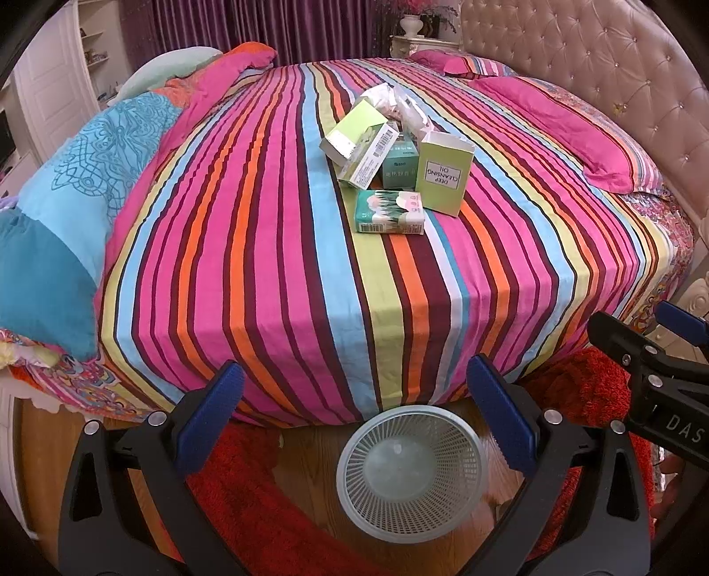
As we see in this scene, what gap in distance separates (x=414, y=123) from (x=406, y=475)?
0.691 metres

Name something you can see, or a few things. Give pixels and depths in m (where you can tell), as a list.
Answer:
- white mesh basket (412, 461)
- teal box (399, 166): 0.302 m
- flat teal-and-white packet (390, 213): 0.264 m
- striped bed (266, 266): 0.268 m
- blue quilt (67, 213)
- long lime carton (356, 127): 0.313 m

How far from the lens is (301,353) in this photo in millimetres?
258

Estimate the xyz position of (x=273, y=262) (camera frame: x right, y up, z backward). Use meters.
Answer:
(-0.083, 0.027, -0.270)

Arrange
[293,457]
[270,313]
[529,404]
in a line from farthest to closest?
[293,457], [270,313], [529,404]

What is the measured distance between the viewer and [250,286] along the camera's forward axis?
25.8 centimetres

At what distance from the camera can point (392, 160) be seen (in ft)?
0.965

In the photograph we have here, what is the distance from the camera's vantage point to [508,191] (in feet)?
1.084

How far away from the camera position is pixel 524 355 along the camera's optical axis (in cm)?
34.9

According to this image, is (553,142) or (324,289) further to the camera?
(553,142)

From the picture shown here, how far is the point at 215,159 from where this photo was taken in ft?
1.353

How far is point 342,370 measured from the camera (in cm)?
28.9

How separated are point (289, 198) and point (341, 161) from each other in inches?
3.54

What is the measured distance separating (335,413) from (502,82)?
3.553 feet

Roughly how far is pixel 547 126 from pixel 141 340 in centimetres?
97.0

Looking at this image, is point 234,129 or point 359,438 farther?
point 234,129

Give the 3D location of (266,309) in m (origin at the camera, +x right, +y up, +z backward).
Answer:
(-0.083, -0.019, -0.247)

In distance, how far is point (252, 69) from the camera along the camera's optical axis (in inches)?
30.94
